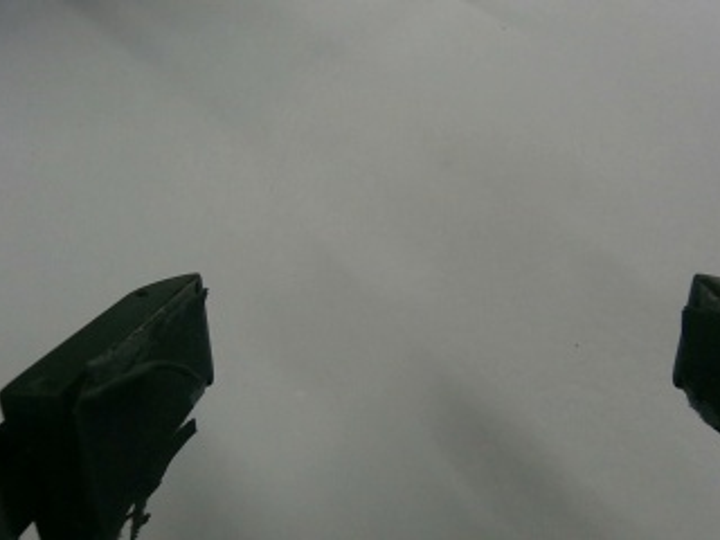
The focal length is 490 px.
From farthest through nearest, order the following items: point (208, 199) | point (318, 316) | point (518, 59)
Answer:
point (518, 59) > point (208, 199) > point (318, 316)

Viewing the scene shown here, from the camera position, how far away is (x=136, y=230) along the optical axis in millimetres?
203

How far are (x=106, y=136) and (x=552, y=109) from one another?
202mm

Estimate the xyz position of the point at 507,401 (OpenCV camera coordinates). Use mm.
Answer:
(48, 43, 156)

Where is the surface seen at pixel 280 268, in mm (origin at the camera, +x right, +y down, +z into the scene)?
(-30, 0, 188)

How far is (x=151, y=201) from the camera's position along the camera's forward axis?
0.688 feet

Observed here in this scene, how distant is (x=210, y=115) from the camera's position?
0.231 metres

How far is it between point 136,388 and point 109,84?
0.227 metres

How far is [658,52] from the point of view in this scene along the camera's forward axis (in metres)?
0.224

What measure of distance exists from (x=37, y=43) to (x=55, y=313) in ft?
0.547

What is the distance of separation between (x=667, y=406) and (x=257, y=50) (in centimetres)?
23.8

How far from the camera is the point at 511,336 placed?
16.6 centimetres

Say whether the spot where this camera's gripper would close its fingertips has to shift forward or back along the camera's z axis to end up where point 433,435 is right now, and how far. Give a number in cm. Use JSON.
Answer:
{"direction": "forward", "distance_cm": 4.2}

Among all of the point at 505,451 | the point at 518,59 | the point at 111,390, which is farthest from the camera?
the point at 518,59

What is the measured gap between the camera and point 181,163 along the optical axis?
0.219m

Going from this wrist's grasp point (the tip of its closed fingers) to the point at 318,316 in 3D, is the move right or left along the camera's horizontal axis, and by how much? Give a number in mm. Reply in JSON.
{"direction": "left", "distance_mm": 32}

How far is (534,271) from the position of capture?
0.580ft

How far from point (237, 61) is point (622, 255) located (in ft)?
0.655

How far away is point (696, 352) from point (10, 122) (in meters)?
0.286

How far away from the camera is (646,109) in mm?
208

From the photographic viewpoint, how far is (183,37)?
0.261 metres

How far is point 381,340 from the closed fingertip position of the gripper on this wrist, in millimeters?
62

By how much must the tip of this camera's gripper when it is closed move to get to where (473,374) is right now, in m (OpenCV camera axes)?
(0.021, 0.029, 0.050)

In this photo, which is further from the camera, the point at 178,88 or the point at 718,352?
the point at 178,88

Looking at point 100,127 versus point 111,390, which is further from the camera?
point 100,127

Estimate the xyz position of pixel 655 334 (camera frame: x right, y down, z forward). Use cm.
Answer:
(10.2, 2.2, 16.1)

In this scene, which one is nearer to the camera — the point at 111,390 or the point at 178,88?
the point at 111,390
